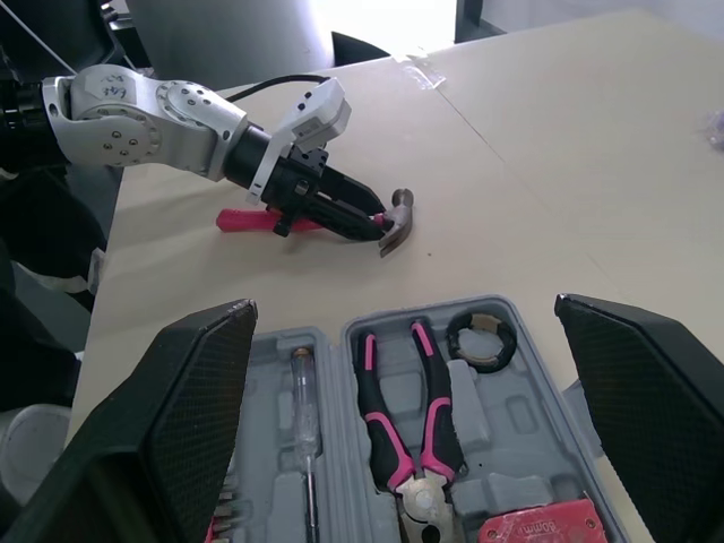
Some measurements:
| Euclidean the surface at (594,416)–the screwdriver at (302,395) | 21.0 cm. |
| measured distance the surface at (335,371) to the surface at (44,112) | 26.2 cm. |
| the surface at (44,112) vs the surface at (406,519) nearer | The surface at (406,519). |
